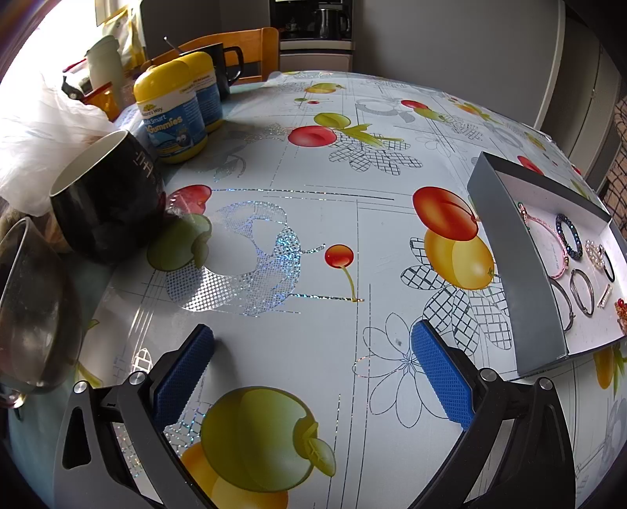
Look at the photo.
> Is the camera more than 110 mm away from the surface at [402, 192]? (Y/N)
Y
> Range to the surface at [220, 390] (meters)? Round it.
It's roughly 0.10 m from the lens.
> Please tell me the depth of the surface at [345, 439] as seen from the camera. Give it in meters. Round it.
Looks like 0.08 m.
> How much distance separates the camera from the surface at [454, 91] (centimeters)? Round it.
95 cm.
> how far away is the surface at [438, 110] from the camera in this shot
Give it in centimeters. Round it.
About 32 cm.
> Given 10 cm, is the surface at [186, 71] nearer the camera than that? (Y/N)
N
